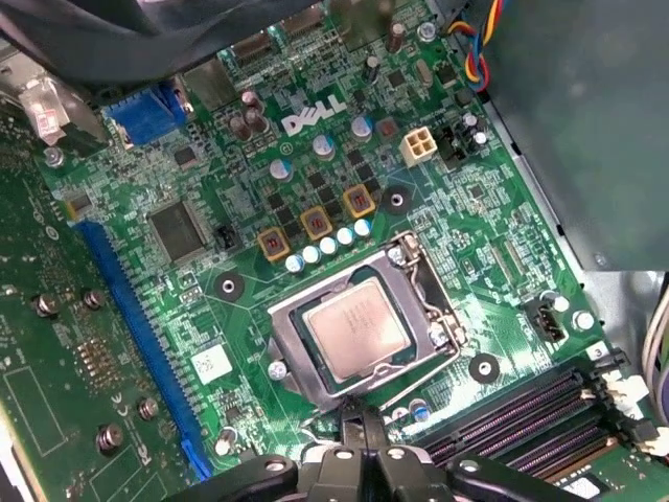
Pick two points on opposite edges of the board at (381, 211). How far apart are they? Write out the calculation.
Actual span ~ 16.1 cm
Edge pixels: (154, 333), (505, 146)
Apparent span = sqrt((505 - 154)**2 + (333 - 146)**2) = 398 px
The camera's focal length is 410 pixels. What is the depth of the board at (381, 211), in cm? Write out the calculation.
Distance from the camera = focal length * actual span / apparent span = 410 * 16.1 / 398 = 16.6 cm
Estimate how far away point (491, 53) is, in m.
0.16
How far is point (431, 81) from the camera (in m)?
0.17
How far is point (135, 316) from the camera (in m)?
0.16
